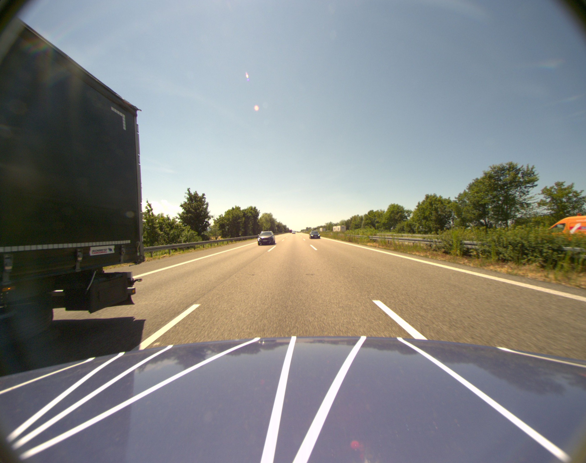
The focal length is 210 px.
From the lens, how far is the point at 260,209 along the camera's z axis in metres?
68.1

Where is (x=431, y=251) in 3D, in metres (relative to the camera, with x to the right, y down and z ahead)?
(8.72, 1.10, 13.08)

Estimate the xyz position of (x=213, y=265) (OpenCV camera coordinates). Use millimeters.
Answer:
(-4162, 1638, 10565)

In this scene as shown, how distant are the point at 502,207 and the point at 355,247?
27055 millimetres

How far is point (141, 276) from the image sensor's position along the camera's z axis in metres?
8.53

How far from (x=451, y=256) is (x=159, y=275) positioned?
12934 millimetres

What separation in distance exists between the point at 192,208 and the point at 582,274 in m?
33.9

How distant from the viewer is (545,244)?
683 cm

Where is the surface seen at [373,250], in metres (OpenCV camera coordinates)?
(5.84, 1.24, 15.13)

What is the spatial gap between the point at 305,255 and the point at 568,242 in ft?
35.2

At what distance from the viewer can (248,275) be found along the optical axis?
7934 millimetres

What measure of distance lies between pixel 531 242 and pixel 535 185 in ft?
101

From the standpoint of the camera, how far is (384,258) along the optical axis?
11093 millimetres

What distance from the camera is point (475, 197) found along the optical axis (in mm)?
33098

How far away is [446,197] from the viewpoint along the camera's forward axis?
4636 cm

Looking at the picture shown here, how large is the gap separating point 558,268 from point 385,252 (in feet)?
27.4

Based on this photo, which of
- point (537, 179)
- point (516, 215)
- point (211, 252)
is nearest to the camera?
point (211, 252)

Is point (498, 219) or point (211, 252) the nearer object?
point (211, 252)

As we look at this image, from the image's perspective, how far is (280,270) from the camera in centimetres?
880

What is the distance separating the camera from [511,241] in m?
7.87

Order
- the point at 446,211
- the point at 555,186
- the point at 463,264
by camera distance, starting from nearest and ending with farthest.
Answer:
the point at 463,264
the point at 555,186
the point at 446,211

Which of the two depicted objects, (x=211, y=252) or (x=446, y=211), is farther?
(x=446, y=211)

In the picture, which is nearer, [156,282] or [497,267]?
[156,282]
